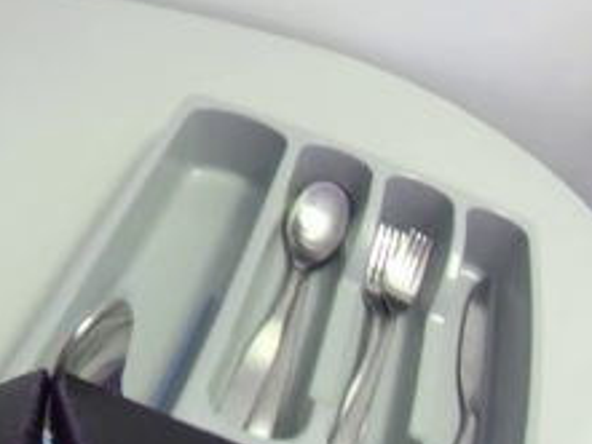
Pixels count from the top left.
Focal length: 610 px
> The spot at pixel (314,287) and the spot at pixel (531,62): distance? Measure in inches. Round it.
Looks like 17 in.
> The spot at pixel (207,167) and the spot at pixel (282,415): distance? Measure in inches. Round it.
Looks like 8 in.
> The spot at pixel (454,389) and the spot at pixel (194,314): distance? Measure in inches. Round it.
Looks like 7 in.
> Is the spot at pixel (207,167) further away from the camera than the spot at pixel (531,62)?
No
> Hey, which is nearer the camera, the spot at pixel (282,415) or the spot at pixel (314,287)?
The nearer one is the spot at pixel (282,415).
